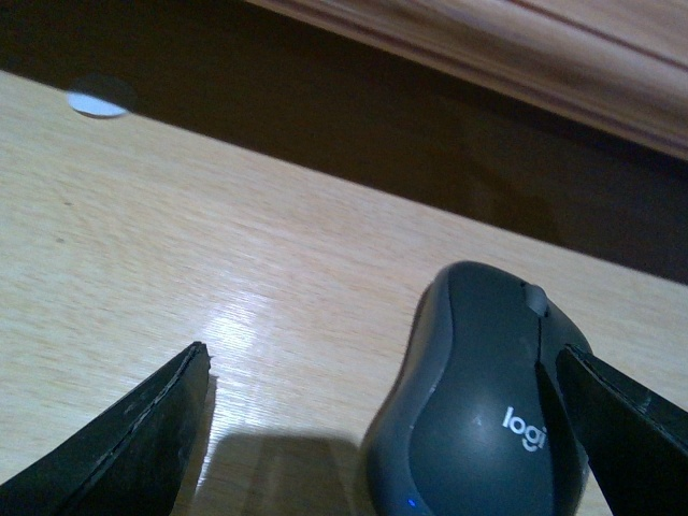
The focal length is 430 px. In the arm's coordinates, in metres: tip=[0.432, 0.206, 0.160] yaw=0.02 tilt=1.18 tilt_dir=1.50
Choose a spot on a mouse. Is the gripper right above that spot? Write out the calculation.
Mouse: at (469, 438)
Where the gripper would land: (339, 410)
Gap right in the image ≈ 0.026 m
Gap up in the image ≈ -0.014 m
Image right, in the arm's axes = (cos(yaw), sin(yaw)) = (cos(0.02), sin(0.02)) = (1.000, 0.020)
Image up, in the arm's axes = (-sin(yaw), cos(yaw)) = (-0.020, 1.000)
Move = gap right × image right + gap up × image up = 0.026 × (1.000, 0.020) + (-0.014) × (-0.020, 1.000) = (0.026, -0.013) m
New position = tip + move = (0.432, 0.206) + (0.026, -0.013) = (0.458, 0.193) m
Distance to move = √(0.026² + (-0.013)²) = 0.029 m
Lined up (within 0.02 m)? 0.029 ≥ 0.02, so no
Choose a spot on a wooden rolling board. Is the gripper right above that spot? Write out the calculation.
Wooden rolling board: at (154, 237)
Where the gripper would land: (339, 410)
Gap right in the image ≈ -0.067 m
Gap up in the image ≈ 0.051 m
Image right, in the arm's axes = (cos(yaw), sin(yaw)) = (cos(0.02), sin(0.02)) = (1.000, 0.020)
Image up, in the arm's axes = (-sin(yaw), cos(yaw)) = (-0.020, 1.000)
Move = gap right × image right + gap up × image up = -0.067 × (1.000, 0.020) + 0.051 × (-0.020, 1.000) = (-0.068, 0.050) m
New position = tip + move = (0.432, 0.206) + (-0.068, 0.050) = (0.364, 0.256) m
Distance to move = √((-0.068)² + 0.050²) = 0.084 m
Lined up (within 0.02 m)? 0.084 ≥ 0.02, so no
